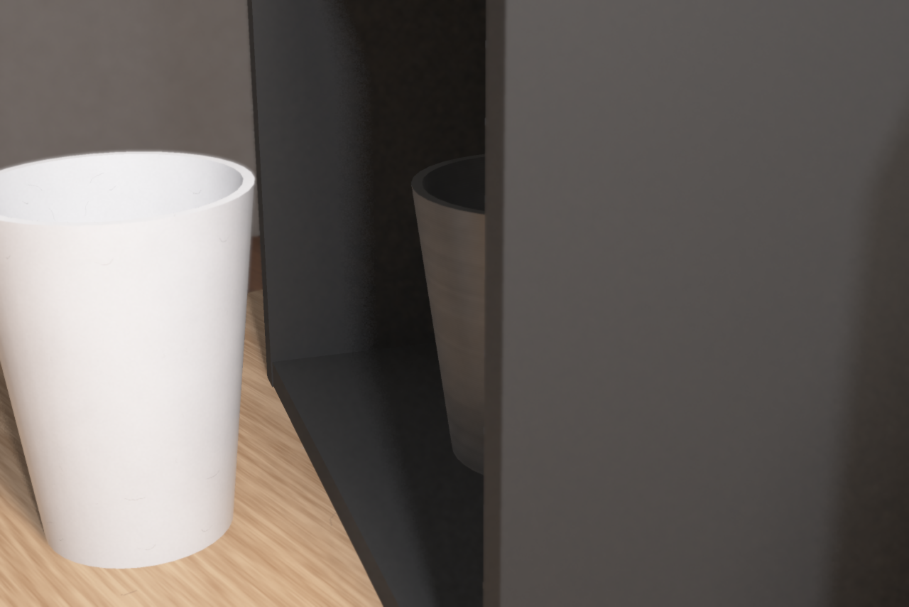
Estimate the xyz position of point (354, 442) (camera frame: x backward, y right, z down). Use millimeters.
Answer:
(-415, -31, 42)

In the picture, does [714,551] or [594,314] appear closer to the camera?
[594,314]

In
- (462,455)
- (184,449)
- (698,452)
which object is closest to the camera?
(698,452)

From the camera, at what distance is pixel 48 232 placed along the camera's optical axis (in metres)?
0.32

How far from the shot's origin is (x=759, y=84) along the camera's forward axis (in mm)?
230

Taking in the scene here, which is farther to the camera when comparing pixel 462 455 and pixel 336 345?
pixel 336 345

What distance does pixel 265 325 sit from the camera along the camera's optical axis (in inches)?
18.85

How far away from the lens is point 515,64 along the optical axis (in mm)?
216

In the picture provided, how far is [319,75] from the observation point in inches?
17.64

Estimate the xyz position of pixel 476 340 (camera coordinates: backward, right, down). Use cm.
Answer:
(-37.3, 0.6, 1.0)

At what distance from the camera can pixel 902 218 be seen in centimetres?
24.8

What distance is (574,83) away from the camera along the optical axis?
0.22 meters

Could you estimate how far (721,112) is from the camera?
23.0 centimetres

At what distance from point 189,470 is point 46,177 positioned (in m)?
0.09

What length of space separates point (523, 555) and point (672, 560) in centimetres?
3.1

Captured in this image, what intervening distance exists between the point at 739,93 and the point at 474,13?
0.24 metres

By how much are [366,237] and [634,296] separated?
24.4cm
